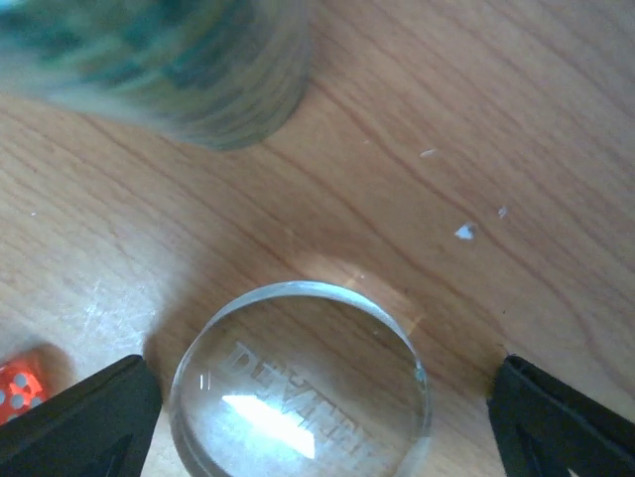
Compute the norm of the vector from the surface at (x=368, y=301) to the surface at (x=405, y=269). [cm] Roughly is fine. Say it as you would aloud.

one centimetre

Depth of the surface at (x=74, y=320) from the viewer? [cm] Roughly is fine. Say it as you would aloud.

ten centimetres

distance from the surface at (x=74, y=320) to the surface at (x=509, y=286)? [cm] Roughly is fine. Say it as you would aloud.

eleven centimetres

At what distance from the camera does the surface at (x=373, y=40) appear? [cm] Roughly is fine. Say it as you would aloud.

eight centimetres

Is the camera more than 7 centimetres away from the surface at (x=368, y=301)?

yes

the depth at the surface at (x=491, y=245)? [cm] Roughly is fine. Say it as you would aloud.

nine centimetres

